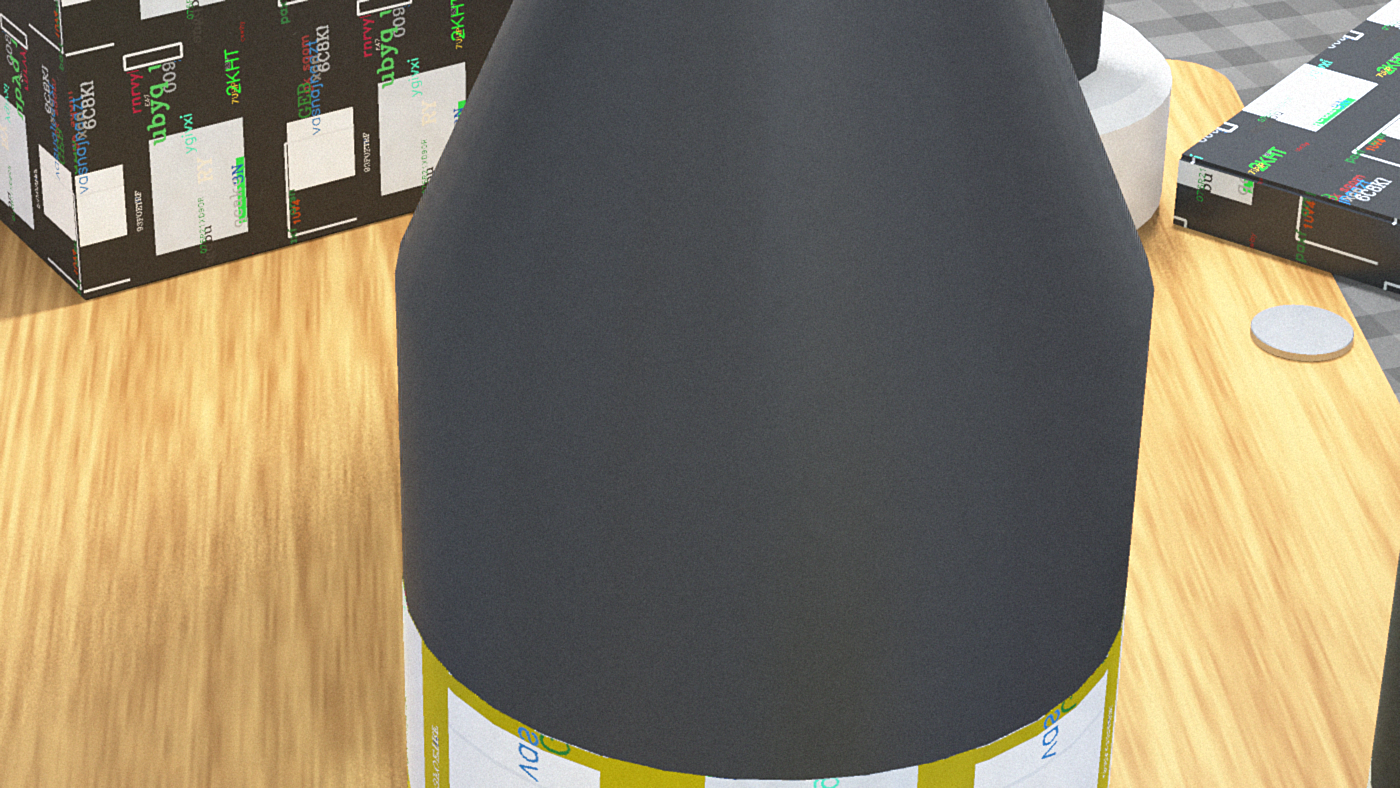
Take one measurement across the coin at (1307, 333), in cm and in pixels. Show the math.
Real size ≈ 2.1 cm
Edge pixels: (1250, 333), (1353, 333)
Size in the image = 1353 - 1250 = 103 px
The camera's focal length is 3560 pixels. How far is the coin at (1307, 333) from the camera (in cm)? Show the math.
Depth = focal length * real size / size in the image = 3560 * 2.1 / 103 = 72.6 cm
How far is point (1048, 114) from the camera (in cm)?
33.5
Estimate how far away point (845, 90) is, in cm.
32.1
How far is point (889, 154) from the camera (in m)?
0.323
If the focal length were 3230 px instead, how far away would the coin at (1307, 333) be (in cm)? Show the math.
Depth = focal length * real size / size in the image = 3230 * 2.1 / 103 = 65.9 cm
